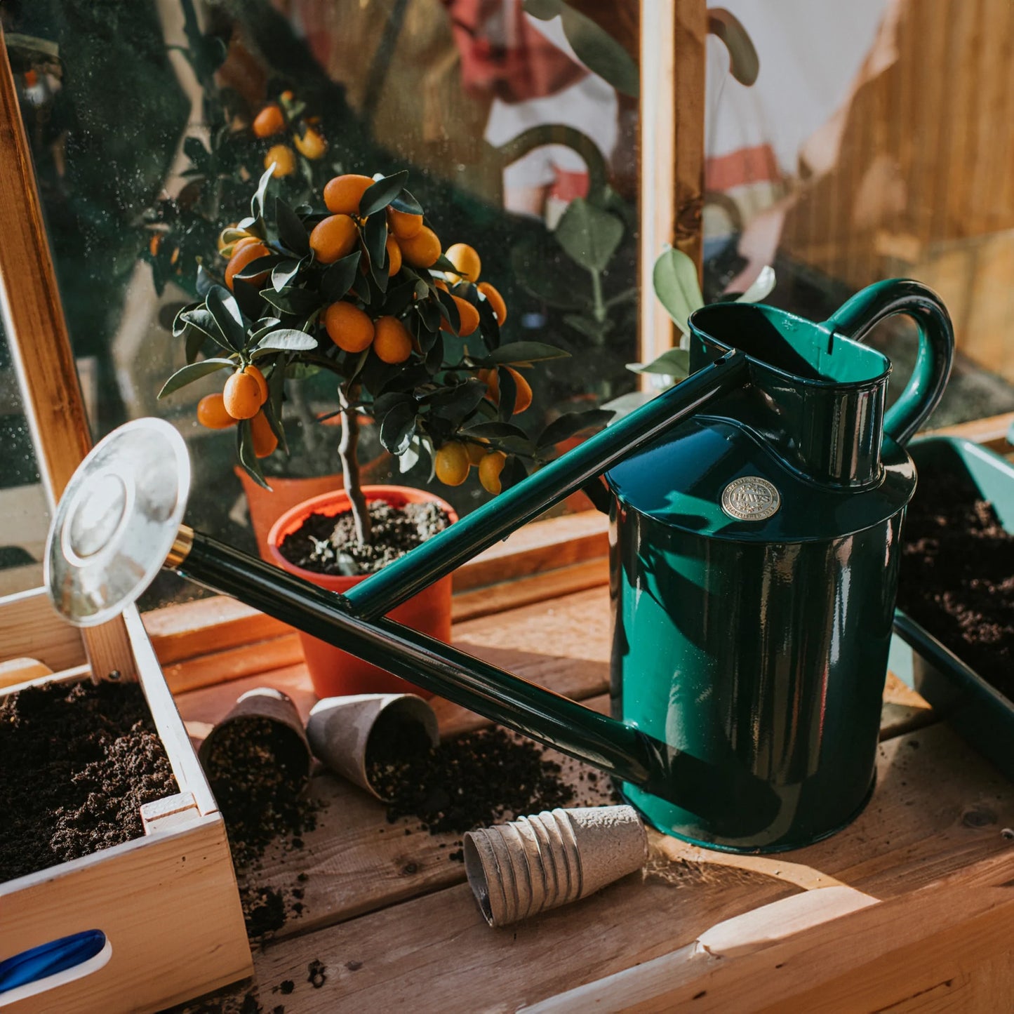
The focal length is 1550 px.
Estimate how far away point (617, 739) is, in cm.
100.2
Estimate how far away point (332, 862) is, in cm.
102.8
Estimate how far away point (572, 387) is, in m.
1.353
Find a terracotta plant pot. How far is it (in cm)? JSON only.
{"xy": [410, 613], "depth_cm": 111.5}
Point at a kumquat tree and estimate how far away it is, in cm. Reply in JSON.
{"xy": [366, 339], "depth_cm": 100.8}
